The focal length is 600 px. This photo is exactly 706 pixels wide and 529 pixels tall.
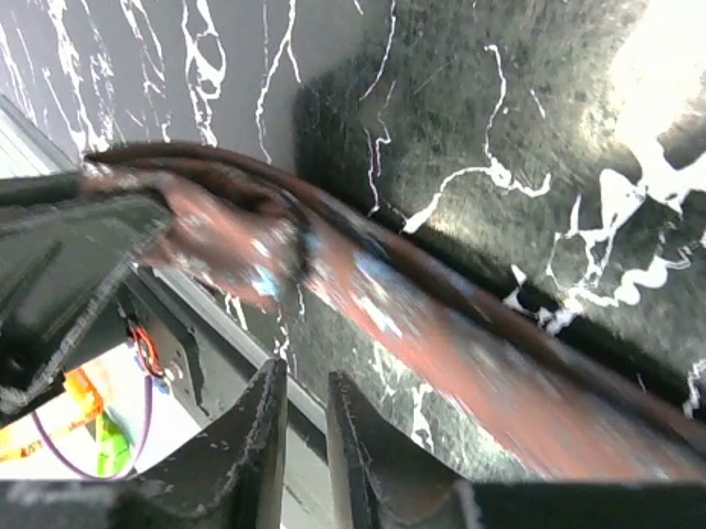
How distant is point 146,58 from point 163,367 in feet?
0.804

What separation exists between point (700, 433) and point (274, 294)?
12.3 cm

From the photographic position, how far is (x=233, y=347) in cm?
32.0

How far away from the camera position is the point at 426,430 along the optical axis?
211 millimetres

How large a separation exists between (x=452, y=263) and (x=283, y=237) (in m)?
0.051

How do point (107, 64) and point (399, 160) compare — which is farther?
point (107, 64)

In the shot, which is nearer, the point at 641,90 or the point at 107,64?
the point at 641,90

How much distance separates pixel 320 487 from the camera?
306 millimetres

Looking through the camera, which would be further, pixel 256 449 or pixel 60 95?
pixel 60 95

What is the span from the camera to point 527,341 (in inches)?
5.71

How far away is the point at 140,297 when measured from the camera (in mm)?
383

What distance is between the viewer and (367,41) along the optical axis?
0.502ft

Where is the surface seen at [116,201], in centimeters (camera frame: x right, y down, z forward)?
(-7.3, -1.9, 17.9)

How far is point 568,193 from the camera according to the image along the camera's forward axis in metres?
0.129

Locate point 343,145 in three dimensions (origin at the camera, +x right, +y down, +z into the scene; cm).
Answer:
(-0.3, -3.5, 17.8)

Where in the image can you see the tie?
(457, 344)

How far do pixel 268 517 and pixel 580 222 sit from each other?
3.44 inches

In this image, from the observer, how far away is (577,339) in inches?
5.65
